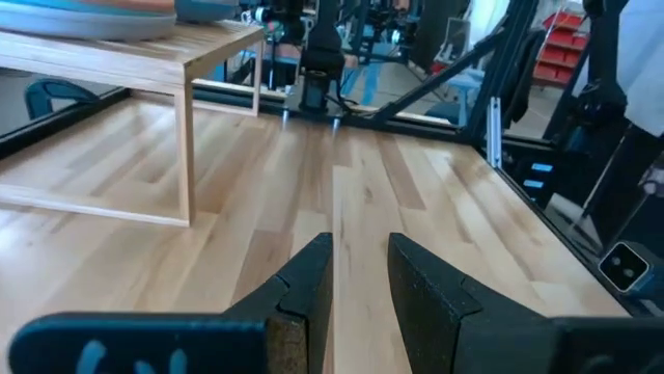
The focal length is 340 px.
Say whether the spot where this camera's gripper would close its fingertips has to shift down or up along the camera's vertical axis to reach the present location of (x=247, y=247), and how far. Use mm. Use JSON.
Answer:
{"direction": "down", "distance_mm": 40}

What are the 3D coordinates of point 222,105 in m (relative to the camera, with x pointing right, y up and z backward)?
(-0.235, 0.178, -0.705)

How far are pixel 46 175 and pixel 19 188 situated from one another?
0.130 feet

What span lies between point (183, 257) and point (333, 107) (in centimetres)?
49.3

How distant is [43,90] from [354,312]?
60.2 cm

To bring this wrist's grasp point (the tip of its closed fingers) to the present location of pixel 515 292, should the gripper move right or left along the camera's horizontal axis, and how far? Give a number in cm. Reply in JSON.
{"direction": "right", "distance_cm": 18.1}

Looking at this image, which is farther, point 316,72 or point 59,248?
point 316,72

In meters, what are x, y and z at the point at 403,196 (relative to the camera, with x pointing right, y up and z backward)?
(0.101, -0.010, -0.496)

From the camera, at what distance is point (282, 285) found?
0.227 ft

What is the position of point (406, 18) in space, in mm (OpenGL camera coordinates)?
(376, 899, -1749)

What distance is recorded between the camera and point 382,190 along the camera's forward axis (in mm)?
501

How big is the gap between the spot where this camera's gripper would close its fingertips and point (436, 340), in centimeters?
4.3

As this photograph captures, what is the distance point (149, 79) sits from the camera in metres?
0.278

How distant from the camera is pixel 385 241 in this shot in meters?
0.394

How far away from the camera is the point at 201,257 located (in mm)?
323

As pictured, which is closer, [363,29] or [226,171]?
[226,171]

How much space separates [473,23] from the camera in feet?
14.714

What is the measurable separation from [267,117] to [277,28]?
3.781 ft

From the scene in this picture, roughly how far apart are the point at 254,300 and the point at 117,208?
1.188ft

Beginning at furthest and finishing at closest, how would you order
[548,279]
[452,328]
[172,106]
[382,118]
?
[382,118], [172,106], [548,279], [452,328]

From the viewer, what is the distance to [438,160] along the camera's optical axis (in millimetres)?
646

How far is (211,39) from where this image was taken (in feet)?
1.299

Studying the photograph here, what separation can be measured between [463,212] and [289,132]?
1.132 feet

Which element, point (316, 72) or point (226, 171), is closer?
point (226, 171)

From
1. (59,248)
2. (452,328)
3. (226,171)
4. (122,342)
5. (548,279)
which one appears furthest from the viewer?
(226,171)

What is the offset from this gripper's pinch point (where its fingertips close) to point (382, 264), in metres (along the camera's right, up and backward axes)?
(0.041, -0.060, -0.248)

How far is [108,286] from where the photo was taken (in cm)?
27.5
